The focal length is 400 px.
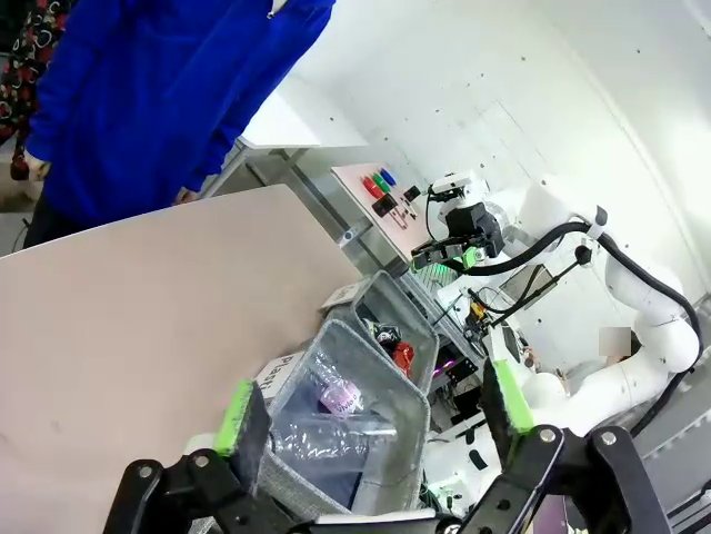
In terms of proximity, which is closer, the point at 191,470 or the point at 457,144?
the point at 191,470

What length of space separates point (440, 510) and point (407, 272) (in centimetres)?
123.4

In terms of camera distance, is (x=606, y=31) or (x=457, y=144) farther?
(x=457, y=144)

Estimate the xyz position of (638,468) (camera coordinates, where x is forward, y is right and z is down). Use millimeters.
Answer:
(71, 67, 47)

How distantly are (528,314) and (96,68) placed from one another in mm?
3229

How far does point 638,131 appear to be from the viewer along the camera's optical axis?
2.526m

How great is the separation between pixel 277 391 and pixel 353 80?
10.481 ft

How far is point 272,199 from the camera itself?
0.909 meters

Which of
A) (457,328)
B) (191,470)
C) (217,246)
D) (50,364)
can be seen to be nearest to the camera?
(191,470)

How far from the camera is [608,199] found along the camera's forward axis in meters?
2.890

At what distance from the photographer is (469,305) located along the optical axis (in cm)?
205.3

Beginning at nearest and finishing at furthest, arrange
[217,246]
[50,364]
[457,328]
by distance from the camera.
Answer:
[50,364] → [217,246] → [457,328]

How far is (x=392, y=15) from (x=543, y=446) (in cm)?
307.5

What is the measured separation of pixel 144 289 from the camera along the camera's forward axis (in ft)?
1.554

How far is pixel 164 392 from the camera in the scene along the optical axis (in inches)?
16.09

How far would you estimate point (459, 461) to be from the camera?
853 millimetres

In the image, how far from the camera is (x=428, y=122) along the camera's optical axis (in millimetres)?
3108

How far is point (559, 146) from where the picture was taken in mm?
2868

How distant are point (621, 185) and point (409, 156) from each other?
1.848 m

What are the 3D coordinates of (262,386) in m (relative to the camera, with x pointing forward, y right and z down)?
(0.489, -0.118, 0.144)

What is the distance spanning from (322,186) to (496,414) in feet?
11.234

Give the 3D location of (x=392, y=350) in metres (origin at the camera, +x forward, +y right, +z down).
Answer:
(0.860, 0.080, 0.168)

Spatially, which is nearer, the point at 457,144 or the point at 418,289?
the point at 418,289
